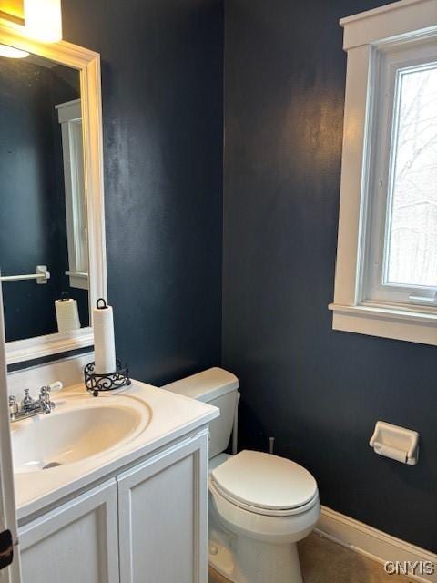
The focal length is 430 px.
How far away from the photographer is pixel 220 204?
2.19 metres

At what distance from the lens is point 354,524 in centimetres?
191

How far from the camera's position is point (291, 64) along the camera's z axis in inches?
73.6

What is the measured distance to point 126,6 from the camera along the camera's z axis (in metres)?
1.63

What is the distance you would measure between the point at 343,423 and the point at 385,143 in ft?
3.89

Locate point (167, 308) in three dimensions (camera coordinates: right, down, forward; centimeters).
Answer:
(-23, 8, 196)

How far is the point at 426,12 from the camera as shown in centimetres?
151

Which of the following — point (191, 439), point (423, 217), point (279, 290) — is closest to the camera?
point (191, 439)

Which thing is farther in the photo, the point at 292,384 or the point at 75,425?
the point at 292,384

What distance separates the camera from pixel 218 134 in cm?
212

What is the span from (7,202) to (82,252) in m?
0.31

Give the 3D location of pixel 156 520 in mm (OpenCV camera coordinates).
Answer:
(-183, 672, 1271)

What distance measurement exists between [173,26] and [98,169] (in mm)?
746

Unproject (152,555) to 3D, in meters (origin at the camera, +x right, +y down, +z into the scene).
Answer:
(-0.19, 0.77, 1.27)

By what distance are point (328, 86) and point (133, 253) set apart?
1054 mm

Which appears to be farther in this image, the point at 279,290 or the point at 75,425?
the point at 279,290

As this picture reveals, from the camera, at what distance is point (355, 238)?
1766 mm

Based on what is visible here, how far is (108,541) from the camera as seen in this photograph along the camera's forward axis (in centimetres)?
112

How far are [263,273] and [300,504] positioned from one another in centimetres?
101

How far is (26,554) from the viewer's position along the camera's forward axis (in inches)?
37.7

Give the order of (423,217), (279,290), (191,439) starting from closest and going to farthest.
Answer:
(191,439), (423,217), (279,290)

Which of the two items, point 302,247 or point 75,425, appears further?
point 302,247

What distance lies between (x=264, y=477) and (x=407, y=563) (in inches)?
28.1
